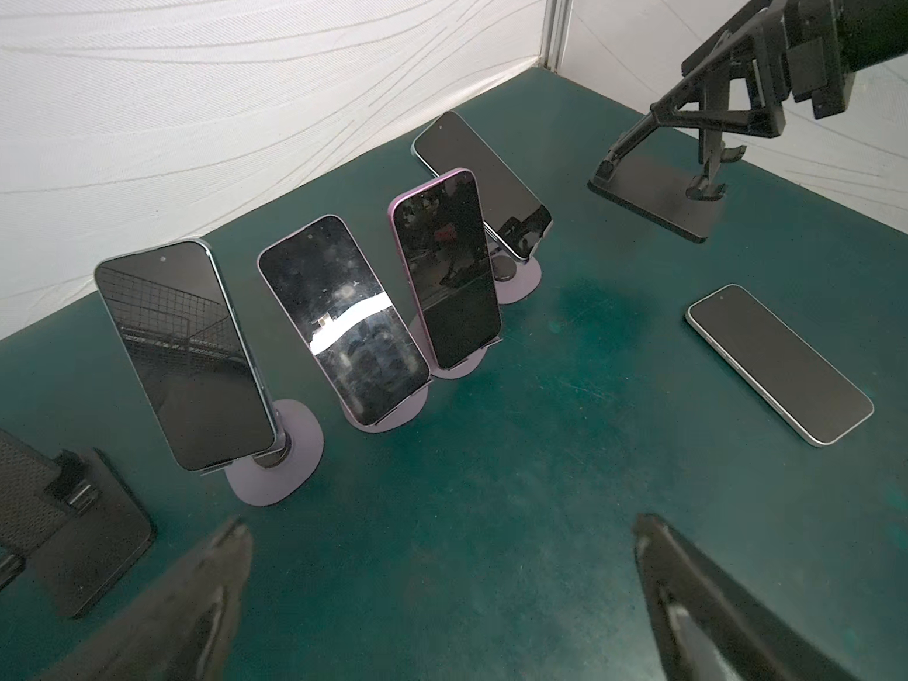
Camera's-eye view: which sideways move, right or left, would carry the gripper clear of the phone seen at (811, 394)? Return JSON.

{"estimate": "left"}

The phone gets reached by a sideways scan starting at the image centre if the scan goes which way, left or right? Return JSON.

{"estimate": "right"}

